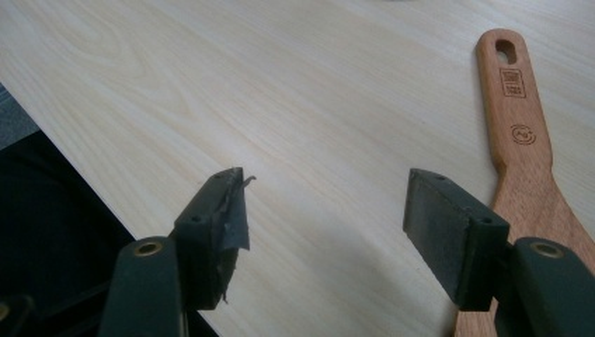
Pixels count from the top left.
Please verify whether the lens is less than 40 centimetres from the wooden spatula. True or false? Don't guess: give n/a if it isn't shown.

True.

Which is at less depth: pixel [521, 32] or pixel [119, 209]? Reply in plain English.

Pixel [119, 209] is nearer.

Please report the distance between the lens and pixel [505, 56]. Reply in plain English.

Approximately 17.9 centimetres.

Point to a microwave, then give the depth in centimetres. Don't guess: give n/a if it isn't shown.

n/a

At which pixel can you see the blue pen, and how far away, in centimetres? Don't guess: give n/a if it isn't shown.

n/a

